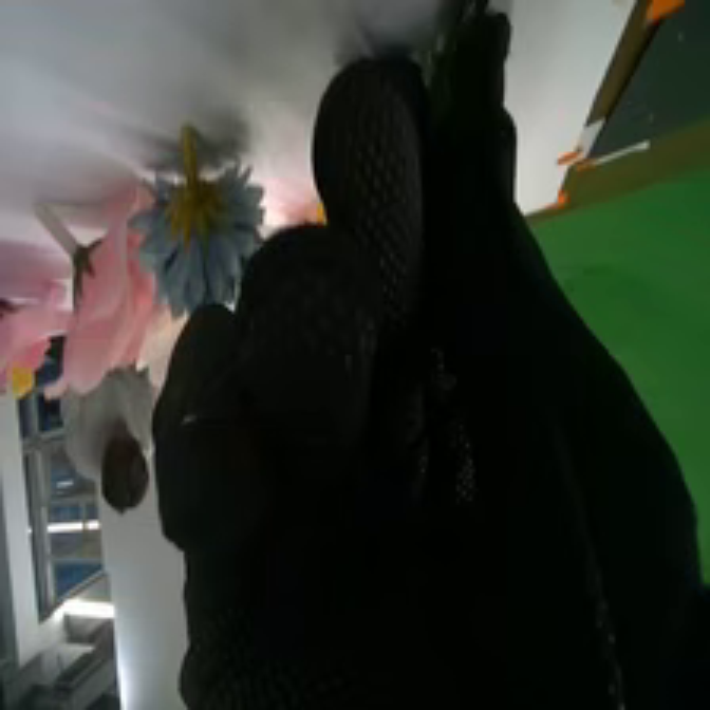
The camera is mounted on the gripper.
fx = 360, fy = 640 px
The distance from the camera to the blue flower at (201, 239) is 0.10 meters.
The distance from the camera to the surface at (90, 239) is 0.13 meters.
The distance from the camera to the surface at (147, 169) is 0.11 meters.
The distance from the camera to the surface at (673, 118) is 0.17 meters.
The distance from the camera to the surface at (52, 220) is 0.12 meters.
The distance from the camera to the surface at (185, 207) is 0.10 meters.
